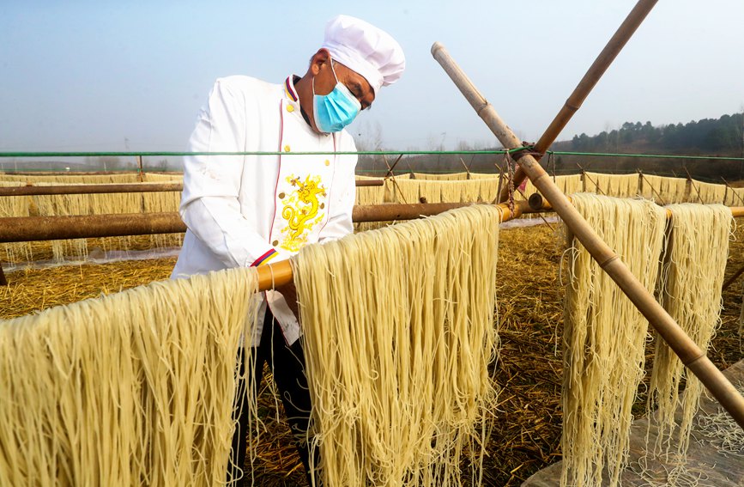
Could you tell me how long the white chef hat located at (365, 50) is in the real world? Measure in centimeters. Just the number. 27
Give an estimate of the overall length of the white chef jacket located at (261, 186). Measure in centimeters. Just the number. 73
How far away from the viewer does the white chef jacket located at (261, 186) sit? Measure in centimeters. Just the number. 141
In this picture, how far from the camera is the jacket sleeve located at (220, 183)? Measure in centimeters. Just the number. 129
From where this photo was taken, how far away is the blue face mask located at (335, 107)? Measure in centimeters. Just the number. 149
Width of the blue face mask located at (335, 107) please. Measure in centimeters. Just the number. 14
